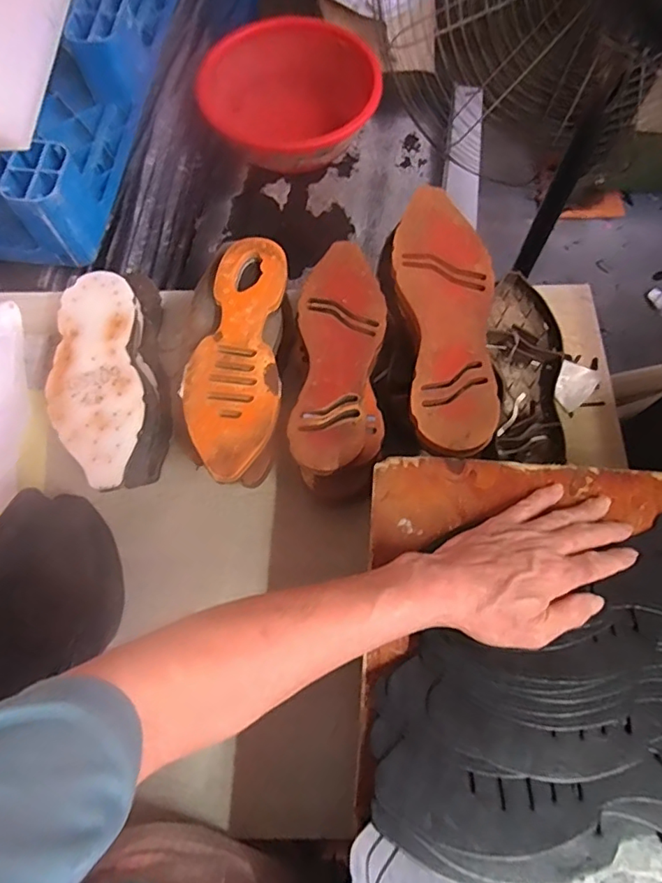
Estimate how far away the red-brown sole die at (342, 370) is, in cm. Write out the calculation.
Edges: (339, 241), (333, 498)
True size ≈ 29.1 cm
Size in the image = sqrt((339 - 333)^2 + (498 - 241)^2) = 257 px
Focal length ≈ 520 px
Depth = focal length * true size / size in the image = 520 * 29.1 / 257 = 58.9 cm
